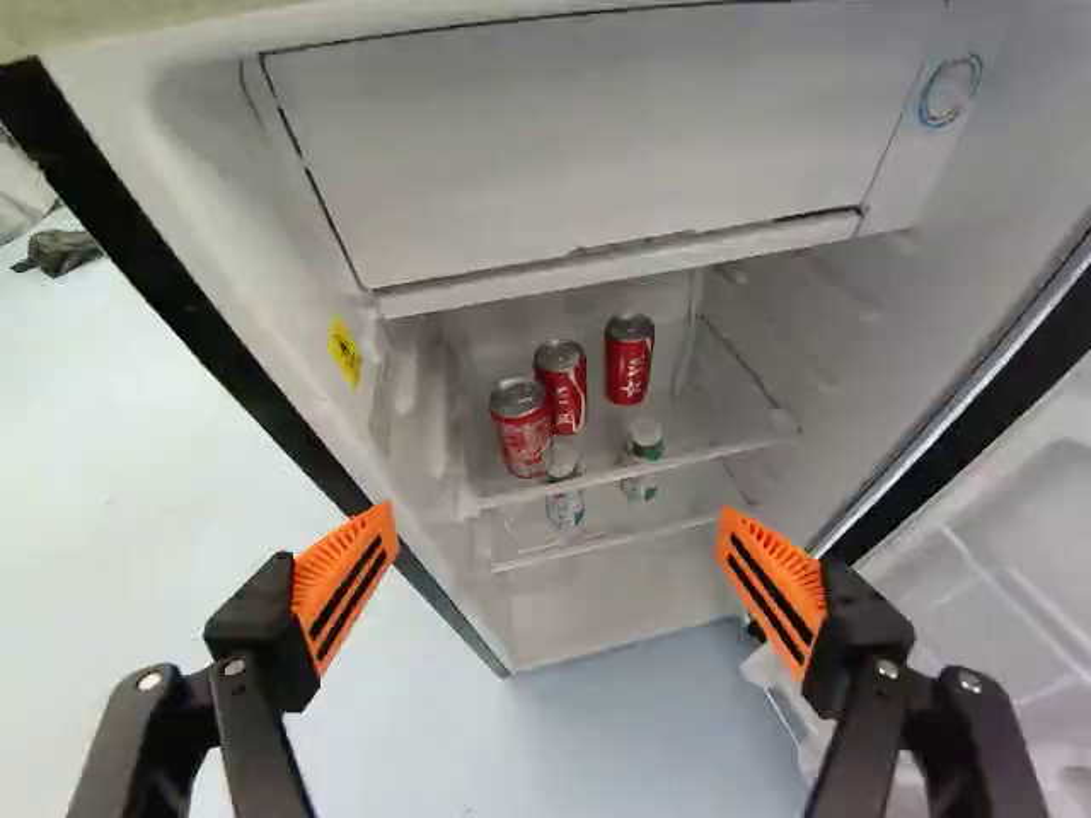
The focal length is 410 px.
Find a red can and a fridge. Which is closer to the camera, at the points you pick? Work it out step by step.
Red can: at (558, 358), depth ≈ 43.1 cm
Fridge: at (365, 200), depth ≈ 20.2 cm
Depths: 20.2 < 43.1
Answer: fridge
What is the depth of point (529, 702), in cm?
61.6
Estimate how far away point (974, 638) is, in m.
0.27
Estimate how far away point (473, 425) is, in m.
0.55
